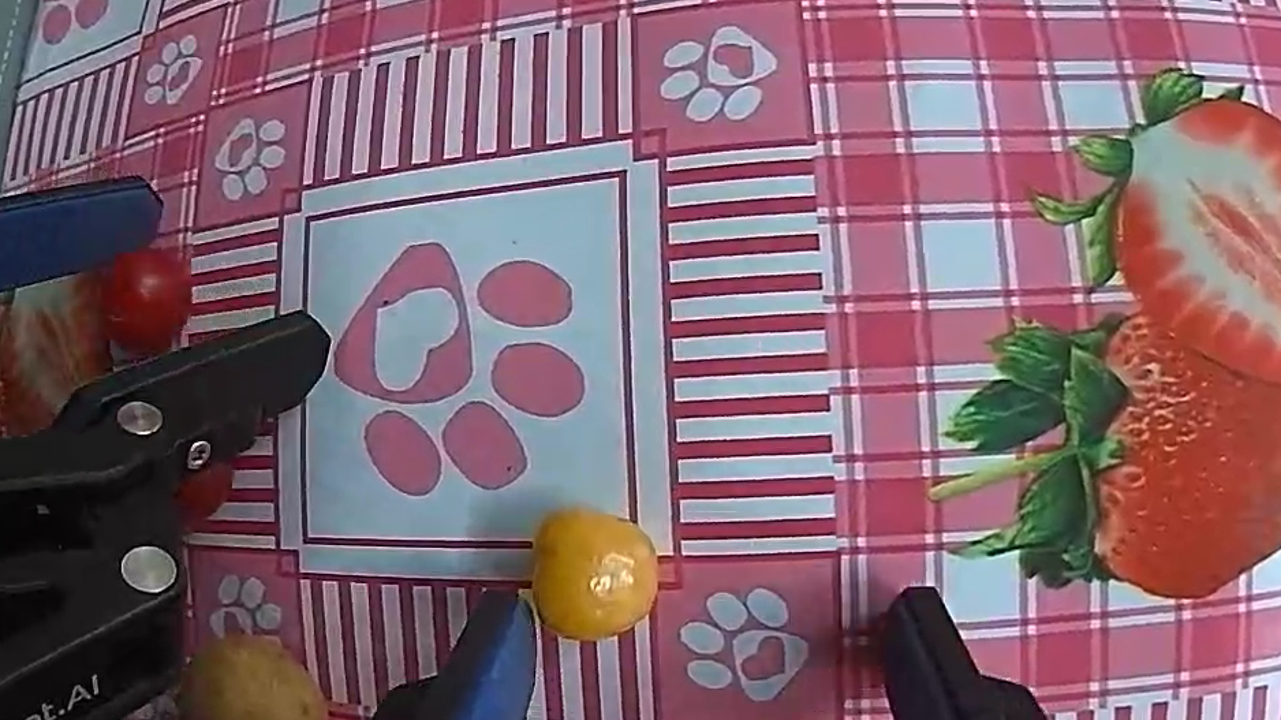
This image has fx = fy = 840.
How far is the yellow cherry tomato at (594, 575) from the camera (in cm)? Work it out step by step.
Physical size ≈ 1.9 cm
Endpoints: (590, 639), (599, 512)
Size in the image = √((599 − 590)² + (639 − 512)²) = 127 px
Distance = focal length × physical size / size in the image = 840 × 1.9 / 127 = 12.6 cm
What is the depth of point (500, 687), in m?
0.101
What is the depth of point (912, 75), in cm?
13.2
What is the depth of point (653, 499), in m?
0.133
